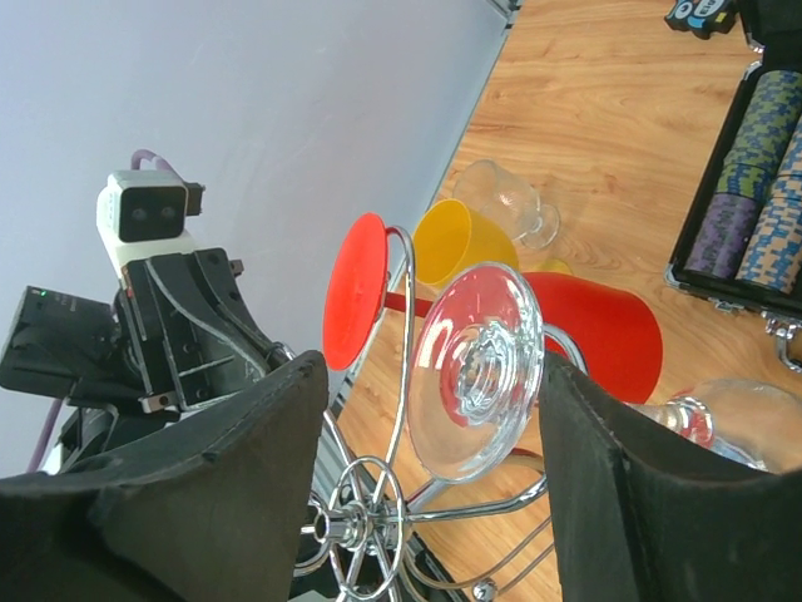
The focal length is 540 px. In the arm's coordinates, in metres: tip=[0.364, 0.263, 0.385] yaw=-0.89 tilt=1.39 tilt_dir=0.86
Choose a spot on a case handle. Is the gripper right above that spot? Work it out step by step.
Case handle: pixel (782, 326)
Spot straight below the gripper: (470, 376)
Gap right in the picture ≈ 0.021 m
Gap up in the picture ≈ 0.100 m
Picture right, in the arm's axes = (cos(yaw), sin(yaw)) = (cos(-0.89), sin(-0.89)) = (0.629, -0.777)
Picture up, in the arm's axes = (-sin(yaw), cos(yaw)) = (0.777, 0.629)
Move = gap right × picture right + gap up × picture up = 0.021 × (0.629, -0.777) + 0.100 × (0.777, 0.629) = (0.091, 0.047) m
New position = tip + move = (0.364, 0.263) + (0.091, 0.047) = (0.455, 0.310) m
Length of the move = √(0.091² + 0.047²) = 0.102 m
Lined up (within 0.02 m)? 0.102 ≥ 0.02, so no
